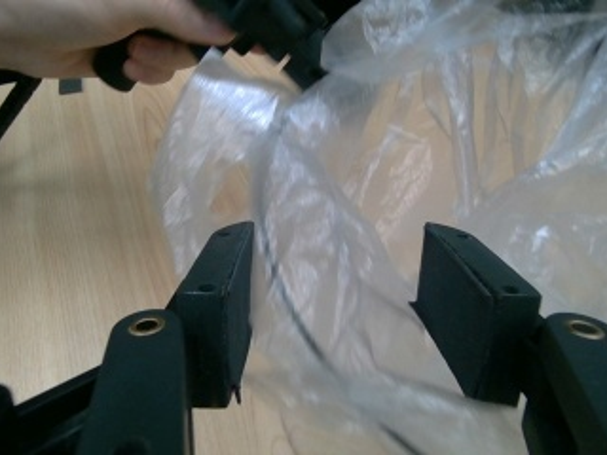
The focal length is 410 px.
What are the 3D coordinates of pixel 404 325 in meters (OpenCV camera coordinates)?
(0.065, 0.062, 0.263)

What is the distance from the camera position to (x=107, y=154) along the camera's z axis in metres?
0.349

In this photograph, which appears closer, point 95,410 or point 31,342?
point 95,410

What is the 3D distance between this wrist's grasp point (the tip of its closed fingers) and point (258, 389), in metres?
0.155

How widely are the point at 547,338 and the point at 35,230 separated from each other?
32.8cm

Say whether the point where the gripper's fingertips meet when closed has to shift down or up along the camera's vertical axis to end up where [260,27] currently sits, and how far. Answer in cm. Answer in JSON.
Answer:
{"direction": "up", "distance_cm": 9.0}

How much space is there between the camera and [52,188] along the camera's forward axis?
1.051 ft

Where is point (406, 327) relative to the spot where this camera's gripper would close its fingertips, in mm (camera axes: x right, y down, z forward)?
(57, 55, 150)

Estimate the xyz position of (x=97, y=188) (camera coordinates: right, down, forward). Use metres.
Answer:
(-0.163, -0.031, 0.324)

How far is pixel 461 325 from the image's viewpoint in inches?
3.26

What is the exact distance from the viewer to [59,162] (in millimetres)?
339

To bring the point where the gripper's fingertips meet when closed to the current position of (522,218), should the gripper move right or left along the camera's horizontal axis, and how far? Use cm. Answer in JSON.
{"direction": "right", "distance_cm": 16.5}

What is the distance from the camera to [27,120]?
36.7cm

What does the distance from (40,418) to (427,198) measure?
31.6cm

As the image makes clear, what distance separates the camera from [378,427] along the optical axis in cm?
22.9

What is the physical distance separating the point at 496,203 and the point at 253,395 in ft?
0.788

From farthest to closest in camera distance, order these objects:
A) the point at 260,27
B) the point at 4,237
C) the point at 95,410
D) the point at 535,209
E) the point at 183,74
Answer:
the point at 183,74
the point at 535,209
the point at 4,237
the point at 260,27
the point at 95,410

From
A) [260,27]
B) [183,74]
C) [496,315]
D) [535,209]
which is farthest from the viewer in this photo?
[183,74]

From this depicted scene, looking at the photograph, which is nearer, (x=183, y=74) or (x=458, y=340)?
(x=458, y=340)

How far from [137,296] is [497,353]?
243 millimetres

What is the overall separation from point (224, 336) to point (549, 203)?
34.5cm

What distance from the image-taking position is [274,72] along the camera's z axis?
42.7 centimetres

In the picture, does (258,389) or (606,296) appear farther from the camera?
(606,296)

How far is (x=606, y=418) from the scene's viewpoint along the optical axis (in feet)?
0.160

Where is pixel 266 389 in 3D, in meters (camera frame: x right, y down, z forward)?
(-0.021, 0.094, 0.237)

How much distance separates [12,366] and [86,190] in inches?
5.53

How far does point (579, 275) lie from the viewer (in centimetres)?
29.9
